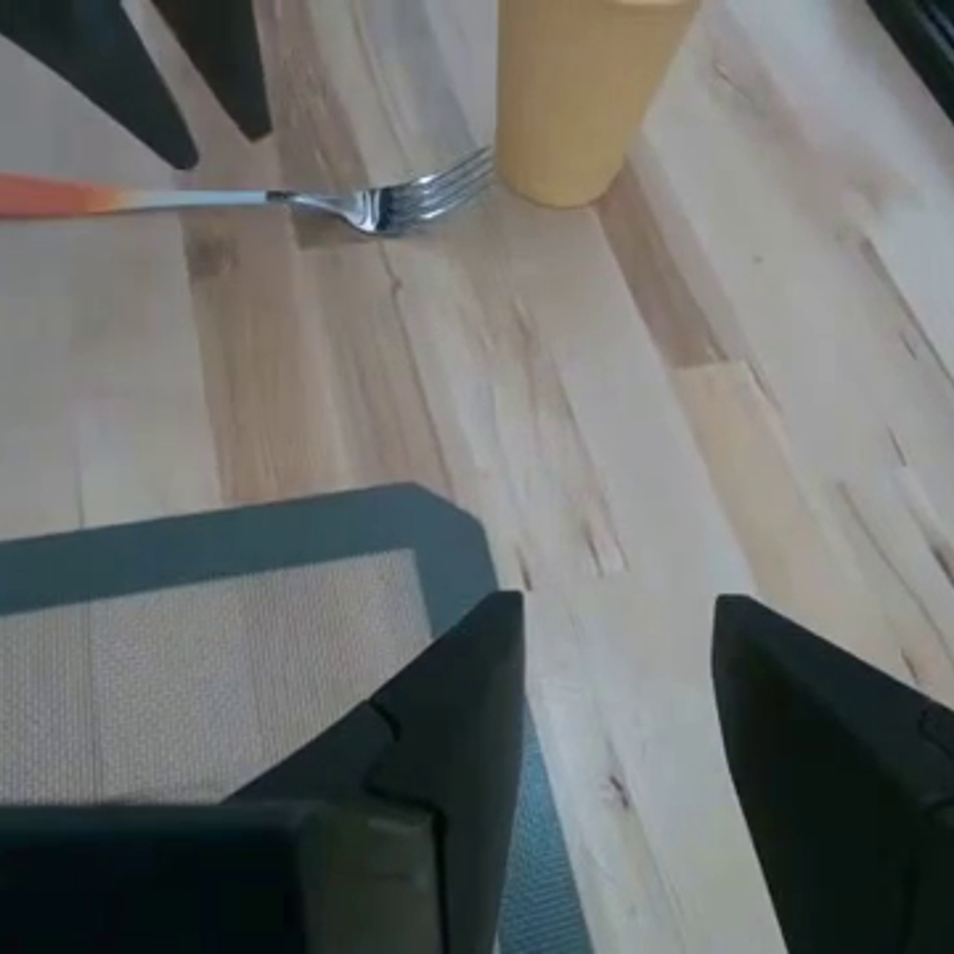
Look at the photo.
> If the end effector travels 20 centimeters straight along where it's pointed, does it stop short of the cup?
yep
